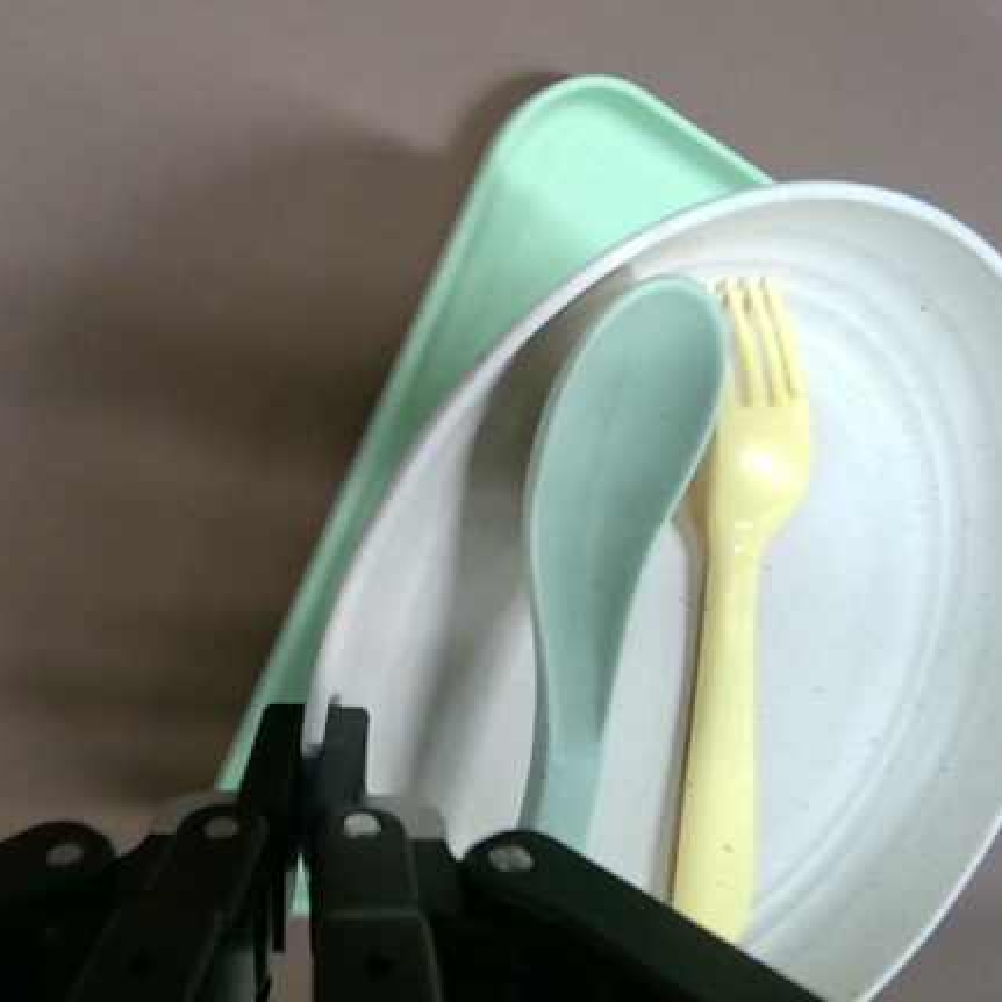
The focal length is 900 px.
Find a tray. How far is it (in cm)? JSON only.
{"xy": [591, 159], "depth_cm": 25.8}
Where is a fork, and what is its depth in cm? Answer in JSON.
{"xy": [759, 466], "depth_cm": 18.0}
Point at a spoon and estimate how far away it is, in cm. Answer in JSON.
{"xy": [633, 398], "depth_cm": 15.1}
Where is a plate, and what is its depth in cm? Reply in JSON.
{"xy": [924, 570], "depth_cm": 19.9}
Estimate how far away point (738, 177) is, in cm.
27.4
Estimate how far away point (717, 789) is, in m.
0.195
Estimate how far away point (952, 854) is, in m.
0.199
